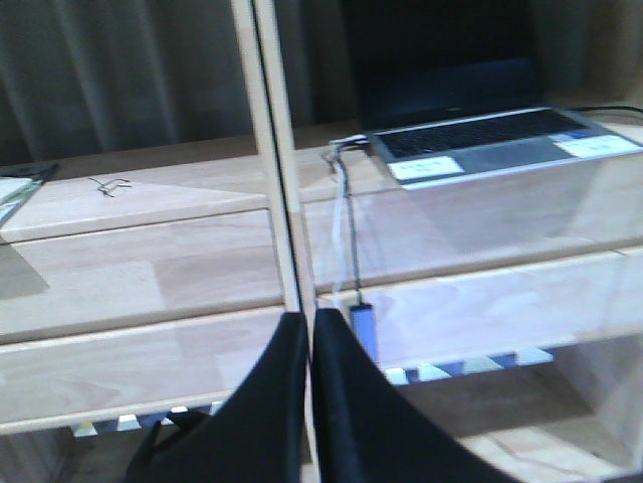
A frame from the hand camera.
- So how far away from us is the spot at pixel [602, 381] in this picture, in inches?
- 40.3 inches
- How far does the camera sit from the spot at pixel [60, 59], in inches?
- 33.8 inches
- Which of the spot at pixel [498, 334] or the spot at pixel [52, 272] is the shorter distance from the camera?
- The spot at pixel [52, 272]
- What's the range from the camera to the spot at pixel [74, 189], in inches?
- 26.5 inches
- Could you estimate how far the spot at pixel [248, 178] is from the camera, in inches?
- 27.3 inches
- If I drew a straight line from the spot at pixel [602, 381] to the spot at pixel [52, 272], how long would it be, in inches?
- 40.8 inches
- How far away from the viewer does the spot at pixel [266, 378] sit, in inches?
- 3.4 inches
